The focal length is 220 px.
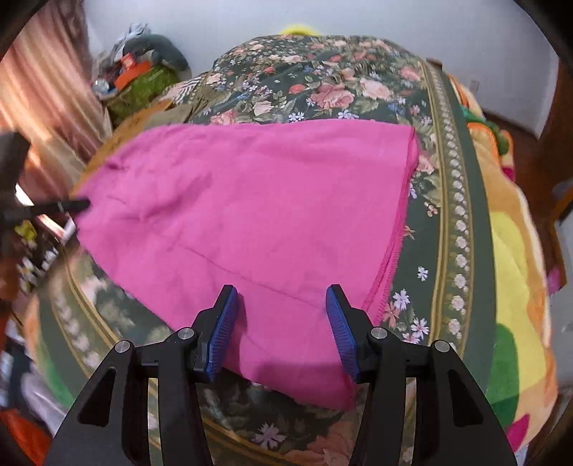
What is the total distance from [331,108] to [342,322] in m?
0.282

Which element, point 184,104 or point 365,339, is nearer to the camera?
point 365,339

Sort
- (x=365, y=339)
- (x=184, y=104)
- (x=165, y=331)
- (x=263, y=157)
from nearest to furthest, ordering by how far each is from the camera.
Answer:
(x=365, y=339) → (x=165, y=331) → (x=263, y=157) → (x=184, y=104)

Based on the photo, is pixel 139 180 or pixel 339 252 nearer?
pixel 339 252

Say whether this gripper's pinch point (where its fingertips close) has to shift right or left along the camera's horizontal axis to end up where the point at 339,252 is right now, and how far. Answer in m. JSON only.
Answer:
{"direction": "right", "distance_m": 0.036}

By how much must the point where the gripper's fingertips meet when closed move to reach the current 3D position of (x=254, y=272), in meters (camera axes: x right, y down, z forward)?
(-0.016, -0.015, 0.004)

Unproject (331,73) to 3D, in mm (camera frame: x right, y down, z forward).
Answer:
(88, -283, 297)

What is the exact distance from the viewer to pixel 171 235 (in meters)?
0.151

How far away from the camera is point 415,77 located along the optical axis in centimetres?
28.0

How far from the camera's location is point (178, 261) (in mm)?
137

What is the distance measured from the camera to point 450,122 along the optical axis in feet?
0.702

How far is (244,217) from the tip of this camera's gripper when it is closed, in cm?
6.5

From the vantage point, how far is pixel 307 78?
303 mm

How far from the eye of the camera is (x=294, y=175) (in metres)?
0.180

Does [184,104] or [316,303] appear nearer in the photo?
[316,303]

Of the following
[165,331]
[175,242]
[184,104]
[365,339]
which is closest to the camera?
[365,339]

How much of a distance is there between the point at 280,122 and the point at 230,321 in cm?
26.8

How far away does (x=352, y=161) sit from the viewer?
180mm

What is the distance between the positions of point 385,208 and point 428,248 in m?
0.047

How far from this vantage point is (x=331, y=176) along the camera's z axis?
174mm

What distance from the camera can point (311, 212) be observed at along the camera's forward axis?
156mm

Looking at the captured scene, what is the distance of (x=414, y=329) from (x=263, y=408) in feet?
0.326

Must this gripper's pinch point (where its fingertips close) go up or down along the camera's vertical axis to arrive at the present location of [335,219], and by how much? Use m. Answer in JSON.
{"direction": "up", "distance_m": 0.049}

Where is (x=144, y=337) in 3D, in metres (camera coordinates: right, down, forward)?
(-0.083, 0.061, 0.107)

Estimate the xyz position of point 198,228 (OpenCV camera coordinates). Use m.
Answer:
(-0.059, -0.006, 0.154)

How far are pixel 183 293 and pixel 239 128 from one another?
194 millimetres

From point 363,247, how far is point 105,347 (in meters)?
0.180
